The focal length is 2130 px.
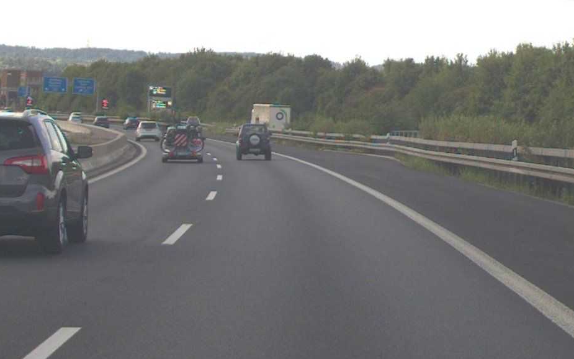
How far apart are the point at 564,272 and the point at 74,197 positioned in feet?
19.5

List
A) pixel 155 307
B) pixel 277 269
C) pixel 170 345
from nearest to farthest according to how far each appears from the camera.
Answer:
pixel 170 345
pixel 155 307
pixel 277 269

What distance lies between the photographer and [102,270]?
22.9 meters

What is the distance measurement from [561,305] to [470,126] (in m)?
58.4

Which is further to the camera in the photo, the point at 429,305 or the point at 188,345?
the point at 429,305

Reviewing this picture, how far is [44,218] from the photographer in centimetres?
2355

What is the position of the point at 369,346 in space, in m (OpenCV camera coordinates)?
(0.58, 1.18, 15.09)

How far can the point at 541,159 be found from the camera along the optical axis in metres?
59.6

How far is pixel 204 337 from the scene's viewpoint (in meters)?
15.7

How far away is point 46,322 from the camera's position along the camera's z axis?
1685 centimetres

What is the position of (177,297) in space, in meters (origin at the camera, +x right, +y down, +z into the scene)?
(-0.99, 1.06, 19.17)

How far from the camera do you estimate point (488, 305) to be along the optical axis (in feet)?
61.1

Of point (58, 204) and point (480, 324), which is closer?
point (480, 324)

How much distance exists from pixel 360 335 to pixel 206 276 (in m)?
6.46

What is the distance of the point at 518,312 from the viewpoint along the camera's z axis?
18180 millimetres

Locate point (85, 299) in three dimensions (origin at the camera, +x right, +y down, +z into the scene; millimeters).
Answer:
(-1801, 1058, 19079)

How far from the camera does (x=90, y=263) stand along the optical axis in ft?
78.7

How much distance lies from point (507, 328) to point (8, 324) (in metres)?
3.90

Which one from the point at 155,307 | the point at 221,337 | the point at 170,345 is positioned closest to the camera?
the point at 170,345

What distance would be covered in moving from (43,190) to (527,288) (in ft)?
19.3

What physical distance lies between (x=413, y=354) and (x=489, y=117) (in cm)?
6408

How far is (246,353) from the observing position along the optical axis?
1470 centimetres

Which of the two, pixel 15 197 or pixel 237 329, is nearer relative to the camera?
pixel 237 329
